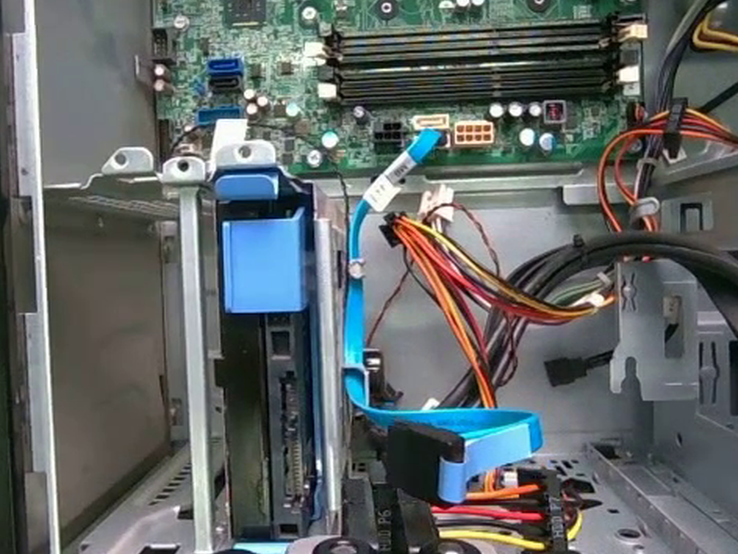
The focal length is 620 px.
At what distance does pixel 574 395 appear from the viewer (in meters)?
0.330

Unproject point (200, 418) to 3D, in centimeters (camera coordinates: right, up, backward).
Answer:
(-4.9, -4.2, -18.0)

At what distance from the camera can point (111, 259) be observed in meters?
0.267

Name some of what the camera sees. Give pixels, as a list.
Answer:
- blue data cable (355, 310)

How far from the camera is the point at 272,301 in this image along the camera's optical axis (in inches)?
6.88

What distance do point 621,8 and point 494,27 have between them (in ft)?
0.209

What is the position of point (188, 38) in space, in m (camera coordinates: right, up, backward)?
(-0.093, 0.123, -0.313)

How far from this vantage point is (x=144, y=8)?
0.308 meters

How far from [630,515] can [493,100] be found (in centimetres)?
19.6

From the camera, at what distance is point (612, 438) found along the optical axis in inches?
12.99

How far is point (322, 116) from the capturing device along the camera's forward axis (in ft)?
1.026

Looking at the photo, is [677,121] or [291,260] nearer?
[291,260]

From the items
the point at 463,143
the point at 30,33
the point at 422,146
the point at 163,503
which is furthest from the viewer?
the point at 463,143

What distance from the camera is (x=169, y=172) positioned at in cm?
17.3

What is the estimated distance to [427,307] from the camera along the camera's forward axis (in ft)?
1.076

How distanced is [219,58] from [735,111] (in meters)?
0.262

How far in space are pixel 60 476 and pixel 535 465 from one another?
0.722 ft

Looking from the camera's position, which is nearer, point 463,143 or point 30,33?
point 30,33
